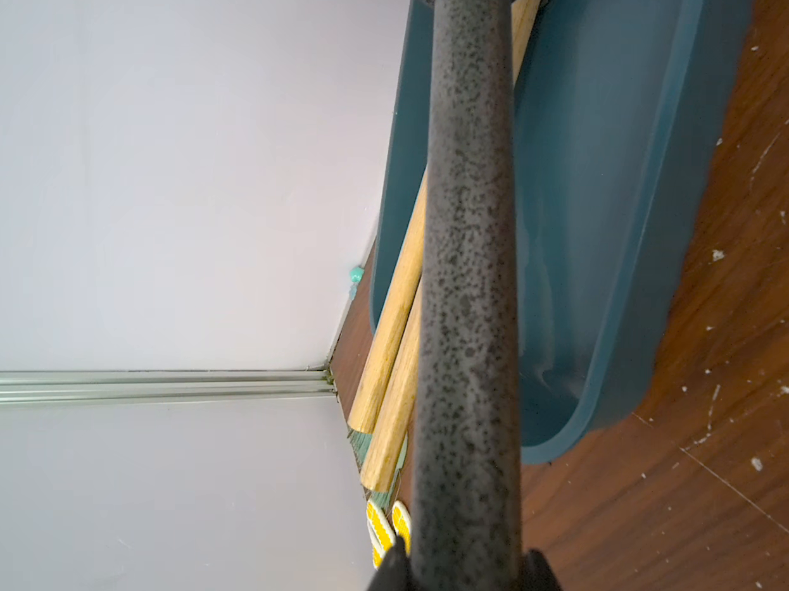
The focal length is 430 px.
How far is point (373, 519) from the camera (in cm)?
50.1
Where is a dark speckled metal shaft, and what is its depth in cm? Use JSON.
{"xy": [448, 576], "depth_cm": 7.0}
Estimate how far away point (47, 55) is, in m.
0.347
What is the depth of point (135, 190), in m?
0.438
